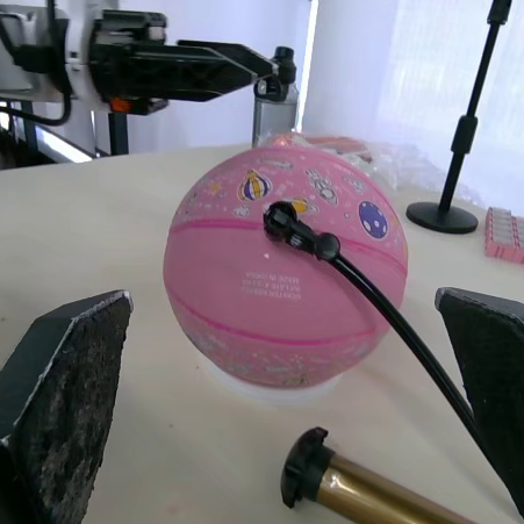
- Give me the width of the ball at pixel (267, 310), please.
A: 15.9cm
B: 28.7cm
C: 51.6cm
D: 8.9cm
- A
